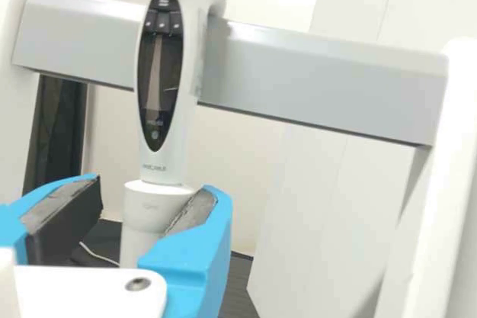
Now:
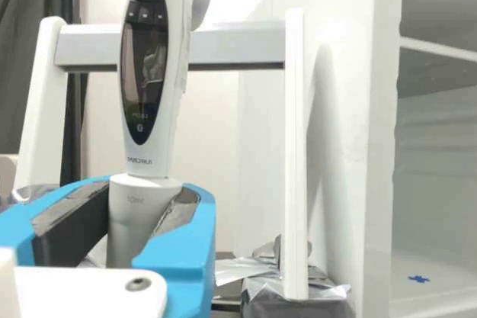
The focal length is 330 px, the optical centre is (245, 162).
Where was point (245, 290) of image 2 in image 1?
out of view
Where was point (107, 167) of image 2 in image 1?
[116, 116]
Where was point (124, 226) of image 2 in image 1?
moved
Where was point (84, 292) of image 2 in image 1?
on the gripper
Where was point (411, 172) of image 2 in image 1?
out of view
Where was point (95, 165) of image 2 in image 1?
[103, 111]
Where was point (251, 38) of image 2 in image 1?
[376, 87]
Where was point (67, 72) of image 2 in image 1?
[38, 73]
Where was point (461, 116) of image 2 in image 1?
out of view
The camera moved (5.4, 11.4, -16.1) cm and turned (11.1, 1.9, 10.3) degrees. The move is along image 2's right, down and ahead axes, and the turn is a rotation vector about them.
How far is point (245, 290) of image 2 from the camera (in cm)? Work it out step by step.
In image 1: out of view, so can't triangulate
Estimated depth ≈ 31.2 cm
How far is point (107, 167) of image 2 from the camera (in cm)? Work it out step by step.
In image 1: (116, 116)
Lens distortion: small
Without the rotation = (116, 116) rotated by (-11.1, -1.9, -10.3) degrees = (103, 205)
Parallax in y = 205 − 167 = 38 px
Pixels from centre = 205 − 162 = 43 px
Depth = (focal length × move down − pixels from centre × move ahead) / parallax = (330 × 11.4 − 43 × (-16.1)) / 38 = (3762 − (-692.3)) / 38 = 4454.3 / 38 = 117.2 cm
